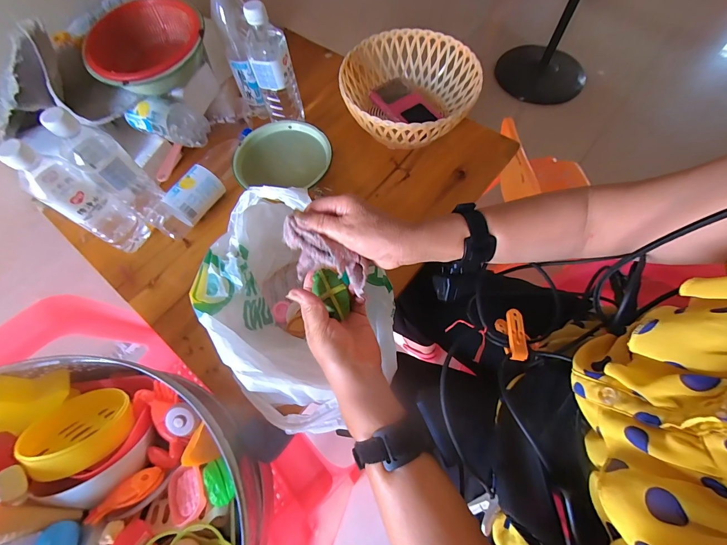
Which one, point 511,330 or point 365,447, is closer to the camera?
point 365,447

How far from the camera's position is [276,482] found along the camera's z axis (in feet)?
1.705

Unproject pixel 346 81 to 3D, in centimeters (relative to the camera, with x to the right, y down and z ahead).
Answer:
(-3.3, -36.6, 60.8)

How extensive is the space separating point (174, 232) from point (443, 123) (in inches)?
19.67

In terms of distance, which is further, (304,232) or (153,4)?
(153,4)

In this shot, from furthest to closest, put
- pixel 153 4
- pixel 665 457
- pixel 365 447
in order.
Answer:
pixel 153 4 > pixel 365 447 > pixel 665 457

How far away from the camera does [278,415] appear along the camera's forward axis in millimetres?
394

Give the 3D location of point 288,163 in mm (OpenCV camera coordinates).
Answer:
(-156, -225, 657)

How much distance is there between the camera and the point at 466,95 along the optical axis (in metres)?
0.611

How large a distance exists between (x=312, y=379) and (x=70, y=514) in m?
0.268

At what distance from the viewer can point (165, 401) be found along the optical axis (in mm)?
372

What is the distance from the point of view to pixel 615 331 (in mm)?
324

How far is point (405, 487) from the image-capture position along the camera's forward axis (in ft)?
0.942

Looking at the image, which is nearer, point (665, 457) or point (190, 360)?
point (665, 457)

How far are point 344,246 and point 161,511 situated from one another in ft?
1.163

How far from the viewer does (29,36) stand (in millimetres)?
434

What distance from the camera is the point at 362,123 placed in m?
0.564

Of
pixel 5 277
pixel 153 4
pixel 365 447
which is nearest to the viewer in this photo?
pixel 365 447

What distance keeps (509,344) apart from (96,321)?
59.5 cm

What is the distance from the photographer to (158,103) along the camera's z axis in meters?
0.516

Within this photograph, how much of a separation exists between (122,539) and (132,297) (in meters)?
0.338

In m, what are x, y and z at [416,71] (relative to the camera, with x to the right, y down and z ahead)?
(0.112, -0.424, 0.671)

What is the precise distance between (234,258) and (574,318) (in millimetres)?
474
